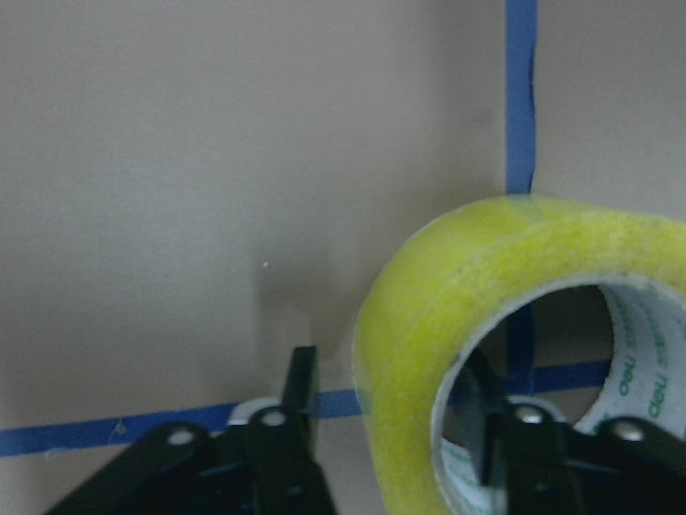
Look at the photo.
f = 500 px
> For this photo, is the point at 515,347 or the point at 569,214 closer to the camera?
The point at 569,214.
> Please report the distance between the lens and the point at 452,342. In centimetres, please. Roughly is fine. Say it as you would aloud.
Twelve centimetres.
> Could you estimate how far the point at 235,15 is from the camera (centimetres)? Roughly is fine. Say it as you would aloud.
Fourteen centimetres.
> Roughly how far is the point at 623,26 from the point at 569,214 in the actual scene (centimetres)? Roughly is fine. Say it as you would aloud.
Eight centimetres.
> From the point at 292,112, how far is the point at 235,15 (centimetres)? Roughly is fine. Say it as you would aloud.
Three centimetres.
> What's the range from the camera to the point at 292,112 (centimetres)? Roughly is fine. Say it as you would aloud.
Fifteen centimetres.
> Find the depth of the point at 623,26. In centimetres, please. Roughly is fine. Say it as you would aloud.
Fifteen centimetres.
